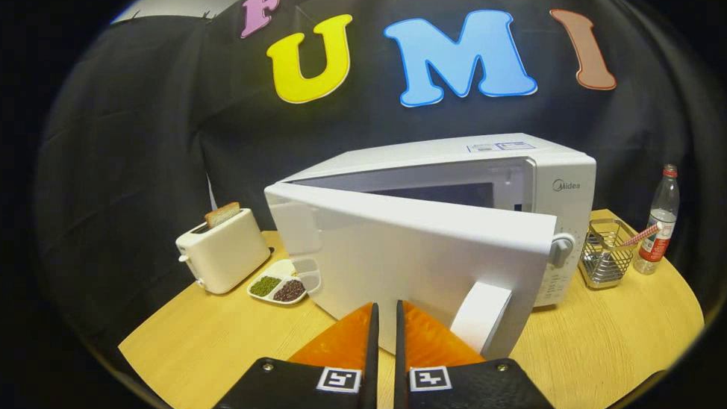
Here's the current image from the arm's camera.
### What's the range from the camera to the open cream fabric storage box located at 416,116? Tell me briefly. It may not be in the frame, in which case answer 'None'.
None

### Does this frame include the white toaster? True or false?
True

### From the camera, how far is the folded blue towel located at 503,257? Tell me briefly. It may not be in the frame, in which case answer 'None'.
None

### In this picture, how far from the camera is the surface at 393,72? Tell me briefly.
Estimated at 54.1 centimetres.

